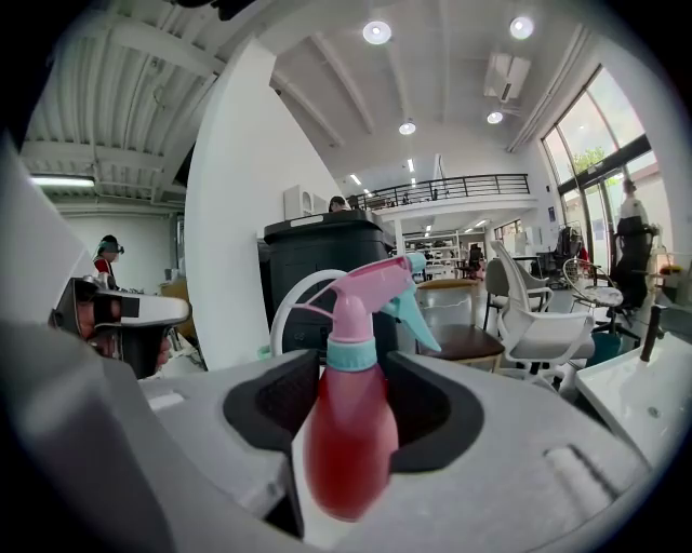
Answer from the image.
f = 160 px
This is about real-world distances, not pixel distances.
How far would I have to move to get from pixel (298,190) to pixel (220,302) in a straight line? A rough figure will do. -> 177cm
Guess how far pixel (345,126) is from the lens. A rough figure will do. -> Approximately 439cm.
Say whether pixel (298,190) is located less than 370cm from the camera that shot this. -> Yes
